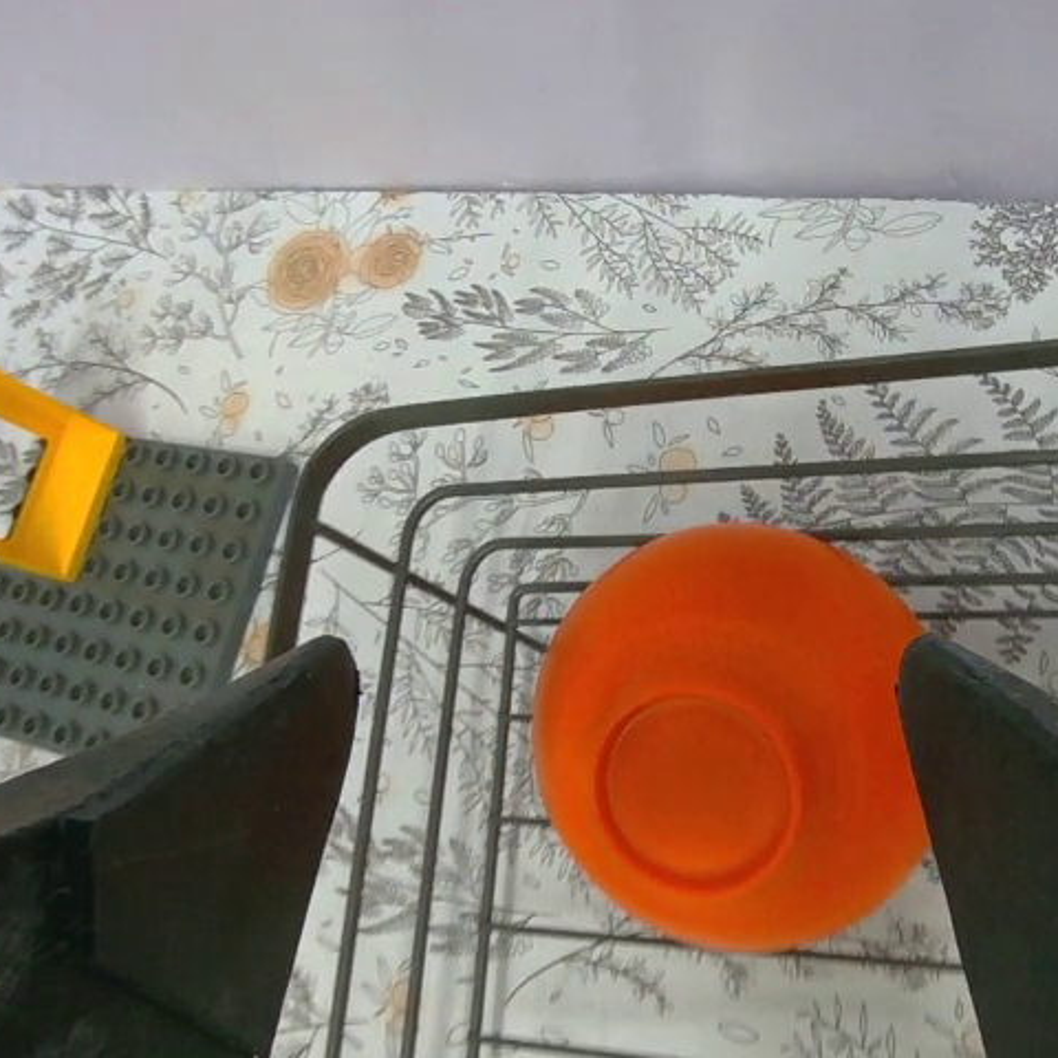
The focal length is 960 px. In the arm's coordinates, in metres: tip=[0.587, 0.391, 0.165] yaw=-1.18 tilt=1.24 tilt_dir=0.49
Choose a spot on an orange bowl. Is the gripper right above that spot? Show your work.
Orange bowl: at (721, 750)
Spot straight below the gripper: (715, 721)
Offset right in the image ~ 0.001 m
Offset up in the image ~ -0.006 m
Image right, in the arm's axes = (cos(yaw), sin(yaw)) = (cos(-1.18), sin(-1.18)) = (0.381, -0.925)
Image up, in the arm's axes = (-sin(yaw), cos(yaw)) = (0.925, 0.381)
Move = offset right * image right + offset up * image up = 0.001 * (0.381, -0.925) + (-0.006) * (0.925, 0.381) = (-0.005, -0.003) m
New position = tip + move = (0.587, 0.391) + (-0.005, -0.003) = (0.582, 0.388) m
Distance to move = sqrt((-0.005)**2 + (-0.003)**2) = 0.006 m
Lined up (within 0.02 m)? 0.006 < 0.02, so yes
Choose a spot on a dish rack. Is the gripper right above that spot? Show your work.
Dish rack: at (962, 560)
Spot straight below the gripper: (715, 721)
Offset right in the image ~ 0.059 m
Offset up in the image ~ 0.060 m
Image right, in the arm's axes = (cos(yaw), sin(yaw)) = (cos(-1.18), sin(-1.18)) = (0.381, -0.925)
Image up, in the arm's axes = (-sin(yaw), cos(yaw)) = (0.925, 0.381)
Move = offset right * image right + offset up * image up = 0.059 * (0.381, -0.925) + 0.060 * (0.925, 0.381) = (0.078, -0.032) m
New position = tip + move = (0.587, 0.391) + (0.078, -0.032) = (0.665, 0.359) m
Distance to move = sqrt(0.078**2 + (-0.032)**2) = 0.084 m
Lined up (within 0.02 m)? 0.084 >= 0.02, so no
